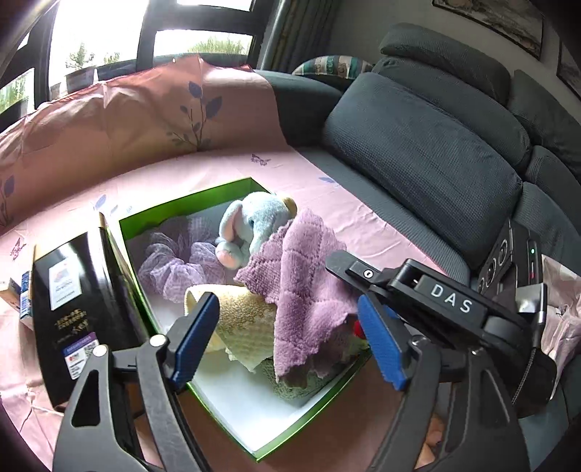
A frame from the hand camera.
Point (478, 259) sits 458 mm from the camera.
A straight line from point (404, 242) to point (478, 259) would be 305 mm long.
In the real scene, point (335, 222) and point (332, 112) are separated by 501 mm, point to point.
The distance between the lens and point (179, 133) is 427 mm.
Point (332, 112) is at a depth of 679 mm.
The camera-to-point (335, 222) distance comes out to 400 mm.
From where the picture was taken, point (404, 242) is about 410 mm away.
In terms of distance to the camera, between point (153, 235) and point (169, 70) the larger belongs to point (169, 70).
